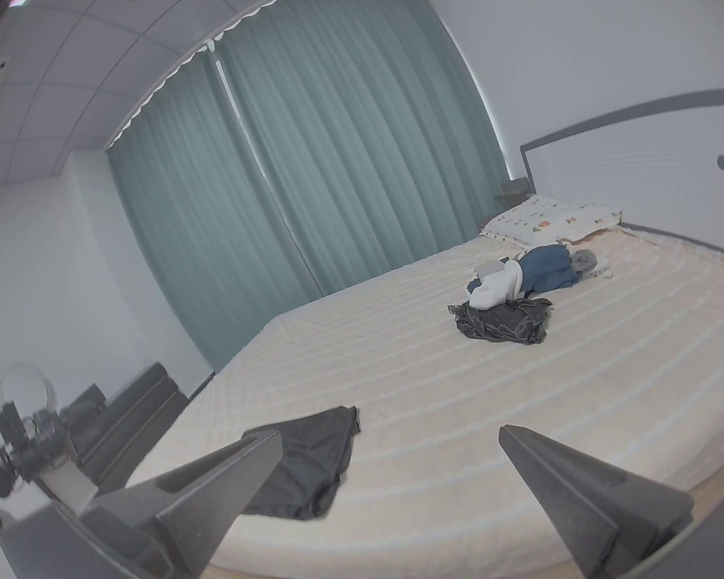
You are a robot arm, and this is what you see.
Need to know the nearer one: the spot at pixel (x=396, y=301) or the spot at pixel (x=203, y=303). Should be the spot at pixel (x=396, y=301).
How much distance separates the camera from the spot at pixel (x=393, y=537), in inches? Depth: 8.8 in.
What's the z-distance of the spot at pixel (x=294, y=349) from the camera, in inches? Estimated at 39.8 in.
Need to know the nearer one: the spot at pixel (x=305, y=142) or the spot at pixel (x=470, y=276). It looks like the spot at pixel (x=470, y=276) is nearer.
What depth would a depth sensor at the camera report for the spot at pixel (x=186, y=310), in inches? I'd say 87.1 in.
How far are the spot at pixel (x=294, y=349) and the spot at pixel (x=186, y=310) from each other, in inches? Around 76.3 in.
